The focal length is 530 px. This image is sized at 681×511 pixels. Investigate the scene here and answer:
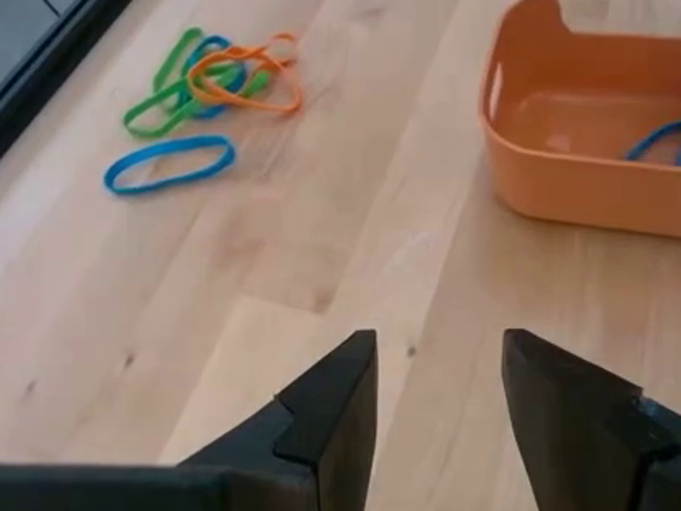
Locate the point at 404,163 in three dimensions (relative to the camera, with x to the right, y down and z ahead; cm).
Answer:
(3.6, -5.0, 29.1)

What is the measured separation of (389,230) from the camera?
0.889 ft

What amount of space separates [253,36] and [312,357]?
241 millimetres

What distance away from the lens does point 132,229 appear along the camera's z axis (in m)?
0.310

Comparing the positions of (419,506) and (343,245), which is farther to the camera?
(343,245)

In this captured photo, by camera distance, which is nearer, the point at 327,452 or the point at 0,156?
the point at 327,452

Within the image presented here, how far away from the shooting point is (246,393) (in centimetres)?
24.4

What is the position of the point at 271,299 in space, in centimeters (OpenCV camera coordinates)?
(-3.3, 2.2, 26.6)

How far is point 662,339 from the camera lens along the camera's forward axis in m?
0.212

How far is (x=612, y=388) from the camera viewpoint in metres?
0.074

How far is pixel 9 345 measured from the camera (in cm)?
28.8

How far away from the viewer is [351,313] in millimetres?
252

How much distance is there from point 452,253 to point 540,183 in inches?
2.21

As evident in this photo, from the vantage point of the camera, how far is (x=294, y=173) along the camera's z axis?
1.000 feet

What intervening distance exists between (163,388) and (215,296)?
50mm

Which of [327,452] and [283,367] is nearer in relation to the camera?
[327,452]

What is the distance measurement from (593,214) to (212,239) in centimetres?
19.3

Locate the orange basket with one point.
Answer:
[649, 165]
